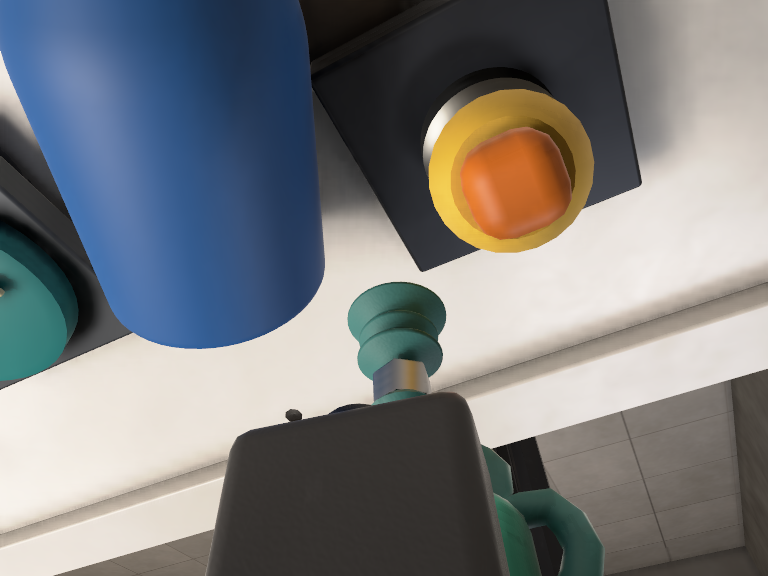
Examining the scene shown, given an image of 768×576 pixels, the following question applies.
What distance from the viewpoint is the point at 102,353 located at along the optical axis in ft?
1.001

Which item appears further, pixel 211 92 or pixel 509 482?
pixel 211 92

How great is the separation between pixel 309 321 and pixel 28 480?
268 mm

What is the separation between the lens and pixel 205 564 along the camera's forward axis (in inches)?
108.15

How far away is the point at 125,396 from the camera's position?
13.05 inches

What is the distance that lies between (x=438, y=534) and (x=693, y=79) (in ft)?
0.744

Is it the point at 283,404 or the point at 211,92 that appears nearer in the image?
the point at 211,92

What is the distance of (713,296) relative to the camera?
294mm

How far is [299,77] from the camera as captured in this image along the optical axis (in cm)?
15.5

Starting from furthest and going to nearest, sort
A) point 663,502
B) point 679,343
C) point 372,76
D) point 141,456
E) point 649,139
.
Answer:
1. point 663,502
2. point 141,456
3. point 679,343
4. point 649,139
5. point 372,76

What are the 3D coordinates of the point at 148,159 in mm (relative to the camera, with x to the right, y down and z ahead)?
(-61, -33, 138)

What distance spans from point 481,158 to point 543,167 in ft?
0.034

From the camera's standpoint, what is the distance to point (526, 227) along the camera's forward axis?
0.308ft

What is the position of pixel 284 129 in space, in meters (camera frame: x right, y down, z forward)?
(-0.029, -0.046, 0.155)

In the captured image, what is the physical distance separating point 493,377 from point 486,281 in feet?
0.243

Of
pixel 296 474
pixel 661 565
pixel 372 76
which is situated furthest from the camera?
pixel 661 565

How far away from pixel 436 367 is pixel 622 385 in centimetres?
23.6

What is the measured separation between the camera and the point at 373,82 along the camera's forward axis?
187 millimetres

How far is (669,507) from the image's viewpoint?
8.301 feet

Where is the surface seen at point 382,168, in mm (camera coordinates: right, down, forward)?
(-1, -47, 209)

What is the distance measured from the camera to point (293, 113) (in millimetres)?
156

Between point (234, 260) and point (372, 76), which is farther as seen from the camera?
point (372, 76)

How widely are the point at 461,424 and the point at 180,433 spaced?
13.43 inches
